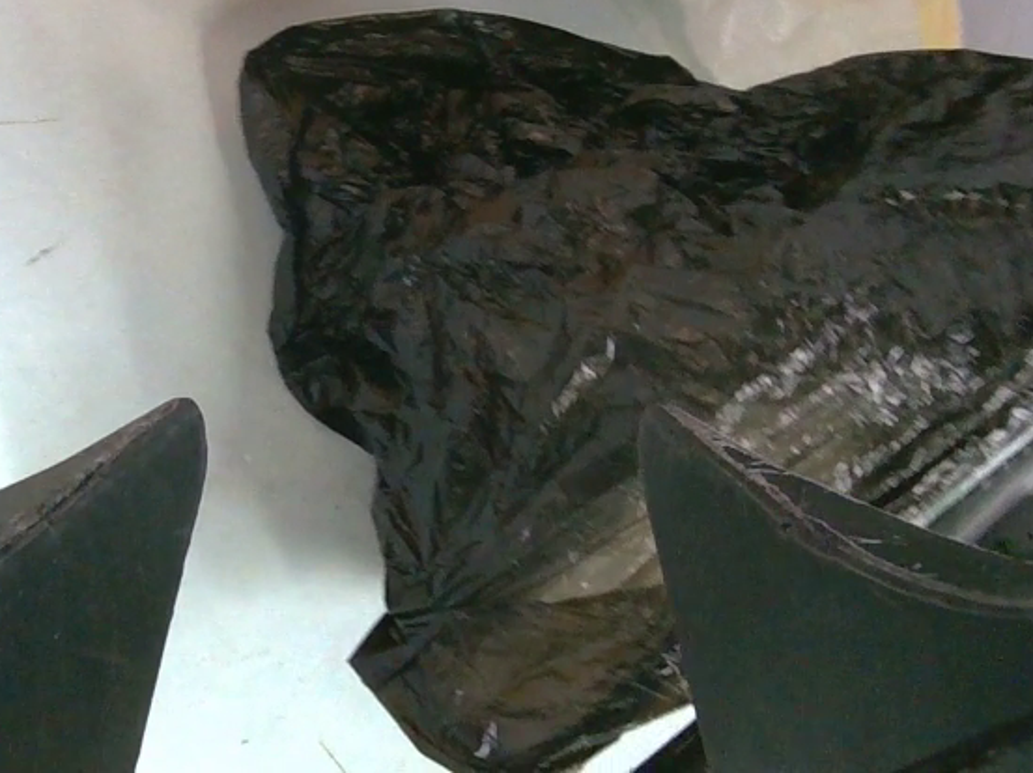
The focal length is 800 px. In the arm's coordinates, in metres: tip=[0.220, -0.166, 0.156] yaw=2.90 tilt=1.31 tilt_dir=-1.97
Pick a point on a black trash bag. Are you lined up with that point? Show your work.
Black trash bag: pixel (863, 254)
Going straight down, the gripper lands at: (202, 528)
Gap right in the picture ≈ 0.140 m
Gap up in the picture ≈ 0.064 m
Picture right, in the arm's axes = (cos(yaw), sin(yaw)) = (cos(2.90), sin(2.90)) = (-0.971, 0.239)
Picture up, in the arm's axes = (-sin(yaw), cos(yaw)) = (-0.239, -0.971)
Move = gap right × picture right + gap up × picture up = 0.140 × (-0.971, 0.239) + 0.064 × (-0.239, -0.971) = (-0.151, -0.029) m
New position = tip + move = (0.220, -0.166) + (-0.151, -0.029) = (0.069, -0.195) m
Distance to move = √((-0.151)² + (-0.029)²) = 0.154 m
Lined up (within 0.02 m)? 0.154 ≥ 0.02, so no
